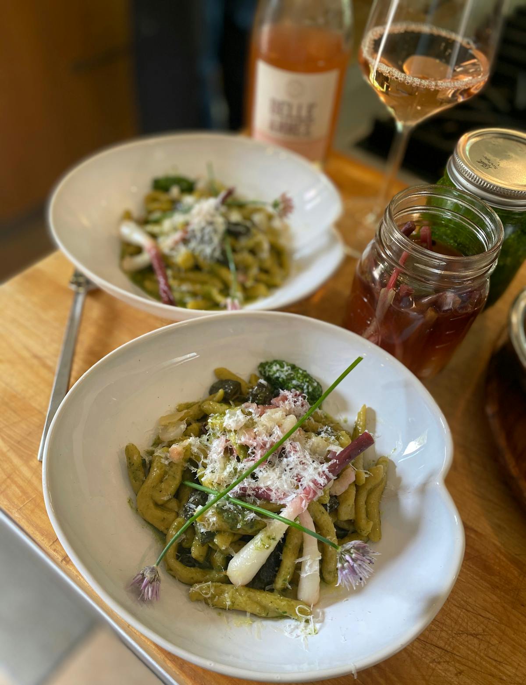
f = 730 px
Which of the silver fork near (x=65, y=350) and the white ceramic bowl near (x=190, y=156) is at the greater distance from the camera?
Answer: The white ceramic bowl is further.
Depth estimate for the green pesto pasta near (x=234, y=526), please. Report lengths in inches.
Answer: It's 14.7 inches away.
What's the distance to the glass mason jar near (x=425, y=275) from the camera position, in inches?
Answer: It's roughly 16.0 inches from the lens.
